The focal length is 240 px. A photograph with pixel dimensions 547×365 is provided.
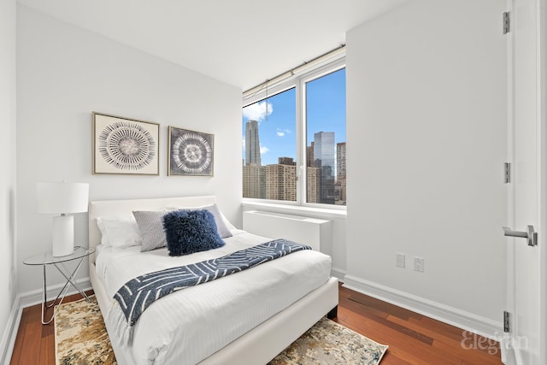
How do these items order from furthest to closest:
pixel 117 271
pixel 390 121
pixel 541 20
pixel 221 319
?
pixel 390 121, pixel 117 271, pixel 221 319, pixel 541 20

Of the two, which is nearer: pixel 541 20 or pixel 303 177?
pixel 541 20

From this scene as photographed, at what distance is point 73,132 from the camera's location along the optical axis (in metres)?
2.38

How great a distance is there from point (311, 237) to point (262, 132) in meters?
2.18

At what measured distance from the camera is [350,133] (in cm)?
256

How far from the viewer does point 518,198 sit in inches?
49.0

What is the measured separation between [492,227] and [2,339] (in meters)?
3.42

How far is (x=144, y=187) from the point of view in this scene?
288 centimetres

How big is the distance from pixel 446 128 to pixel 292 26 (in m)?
1.75

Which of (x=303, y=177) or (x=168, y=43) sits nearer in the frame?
(x=168, y=43)

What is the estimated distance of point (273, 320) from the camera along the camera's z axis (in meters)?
1.47

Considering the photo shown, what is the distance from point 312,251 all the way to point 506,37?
2.11 meters

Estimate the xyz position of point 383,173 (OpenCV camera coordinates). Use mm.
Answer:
(1077, -92, 2318)

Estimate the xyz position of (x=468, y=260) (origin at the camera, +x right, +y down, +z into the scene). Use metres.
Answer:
(1.53, 0.61, 1.85)

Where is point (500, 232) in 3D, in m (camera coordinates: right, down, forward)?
(1.65, 0.37, 1.72)

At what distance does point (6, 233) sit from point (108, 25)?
2094mm

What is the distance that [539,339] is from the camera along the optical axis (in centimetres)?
72

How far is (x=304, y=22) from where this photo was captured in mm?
2365

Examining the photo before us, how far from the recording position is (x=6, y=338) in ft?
5.18

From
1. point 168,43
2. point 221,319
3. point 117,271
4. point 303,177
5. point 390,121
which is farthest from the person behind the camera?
point 303,177

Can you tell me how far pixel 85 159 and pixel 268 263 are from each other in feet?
7.27

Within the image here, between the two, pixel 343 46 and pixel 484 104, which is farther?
pixel 343 46

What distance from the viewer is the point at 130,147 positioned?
8.96 feet
